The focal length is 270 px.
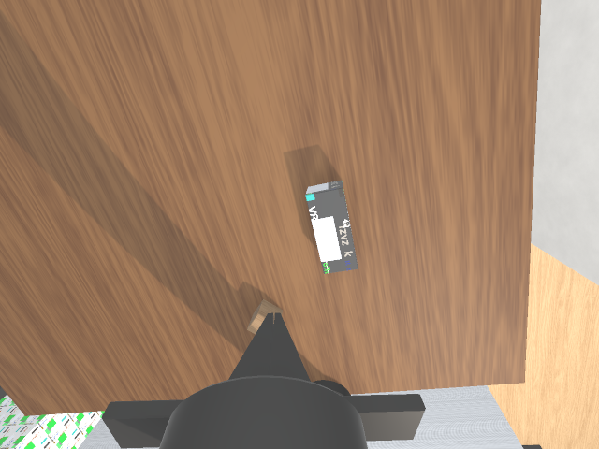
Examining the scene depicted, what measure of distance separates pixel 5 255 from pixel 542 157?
113.7 centimetres

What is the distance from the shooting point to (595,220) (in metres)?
0.561

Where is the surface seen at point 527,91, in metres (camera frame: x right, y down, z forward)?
(0.242, -0.142, 0.290)

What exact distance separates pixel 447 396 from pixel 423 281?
0.419m

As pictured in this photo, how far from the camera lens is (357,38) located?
0.290 m

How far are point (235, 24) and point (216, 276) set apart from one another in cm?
32.8

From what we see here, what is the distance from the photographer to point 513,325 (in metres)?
0.393

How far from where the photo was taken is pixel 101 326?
1.603ft

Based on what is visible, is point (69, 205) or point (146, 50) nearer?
point (146, 50)

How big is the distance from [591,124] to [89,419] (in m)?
1.759

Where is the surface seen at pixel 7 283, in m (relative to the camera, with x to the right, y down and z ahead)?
(-0.512, 0.104, 0.477)

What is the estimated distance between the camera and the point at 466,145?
12.41 inches

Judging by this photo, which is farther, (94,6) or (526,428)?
(526,428)

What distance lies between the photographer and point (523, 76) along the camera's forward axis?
28.5 centimetres

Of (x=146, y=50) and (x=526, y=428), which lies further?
(x=526, y=428)

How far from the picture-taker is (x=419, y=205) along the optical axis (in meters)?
0.346

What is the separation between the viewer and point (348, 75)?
30.3 cm
